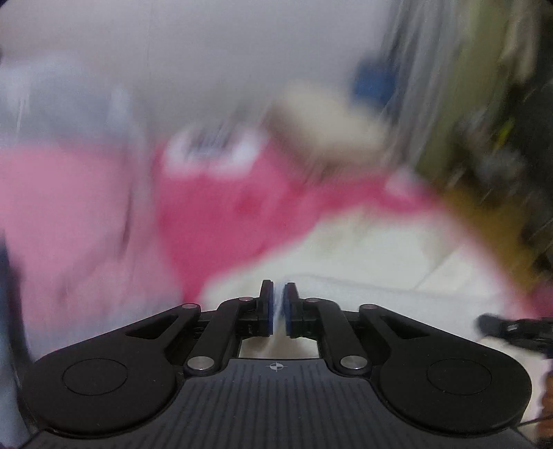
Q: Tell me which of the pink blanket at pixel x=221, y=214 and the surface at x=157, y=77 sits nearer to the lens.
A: Of the pink blanket at pixel x=221, y=214 and the surface at x=157, y=77, the one in front from the camera's view is the pink blanket at pixel x=221, y=214.
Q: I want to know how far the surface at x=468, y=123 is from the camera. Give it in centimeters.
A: Looking through the camera, the surface at x=468, y=123 is about 131.9 centimeters away.
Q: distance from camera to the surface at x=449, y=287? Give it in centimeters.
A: Looking through the camera, the surface at x=449, y=287 is about 30.2 centimeters away.
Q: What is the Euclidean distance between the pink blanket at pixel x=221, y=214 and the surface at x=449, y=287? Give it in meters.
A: The distance of the pink blanket at pixel x=221, y=214 from the surface at x=449, y=287 is about 0.362 meters.
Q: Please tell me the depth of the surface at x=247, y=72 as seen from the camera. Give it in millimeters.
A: The range from the camera to the surface at x=247, y=72 is 1141 millimeters.
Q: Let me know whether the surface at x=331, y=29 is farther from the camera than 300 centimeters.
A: no
